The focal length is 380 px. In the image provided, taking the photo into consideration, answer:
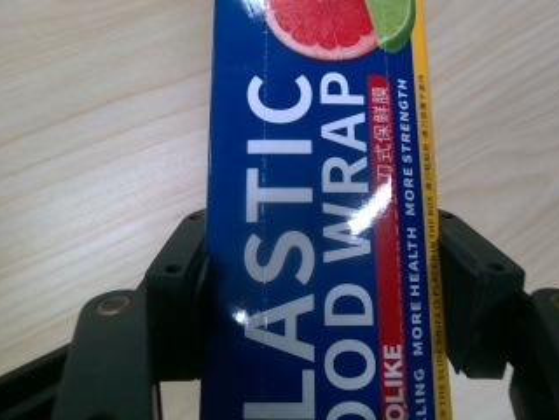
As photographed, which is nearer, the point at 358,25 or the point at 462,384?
the point at 358,25

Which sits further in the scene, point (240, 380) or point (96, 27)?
point (96, 27)

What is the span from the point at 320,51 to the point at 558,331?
0.217 ft

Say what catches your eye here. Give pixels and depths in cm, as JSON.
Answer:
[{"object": "plastic wrap box", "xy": [322, 217], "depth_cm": 7.6}]

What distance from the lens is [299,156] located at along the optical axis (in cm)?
7.7

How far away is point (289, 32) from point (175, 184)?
111 millimetres

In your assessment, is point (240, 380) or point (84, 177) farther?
point (84, 177)

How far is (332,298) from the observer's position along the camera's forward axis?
7.5cm

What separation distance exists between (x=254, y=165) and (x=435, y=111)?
0.159 metres

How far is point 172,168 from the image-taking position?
6.95 inches

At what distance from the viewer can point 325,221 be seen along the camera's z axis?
3.00 inches

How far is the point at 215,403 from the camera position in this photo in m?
0.073

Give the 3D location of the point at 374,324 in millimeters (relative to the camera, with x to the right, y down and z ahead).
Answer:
(18, 22, 73)

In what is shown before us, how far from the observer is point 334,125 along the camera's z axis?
0.077 meters

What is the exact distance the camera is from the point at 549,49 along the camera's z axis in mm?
216

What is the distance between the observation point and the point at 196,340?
0.073m

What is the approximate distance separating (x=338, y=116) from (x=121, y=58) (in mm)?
137

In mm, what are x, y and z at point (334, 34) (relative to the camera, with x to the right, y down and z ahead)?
(12, -37, 81)
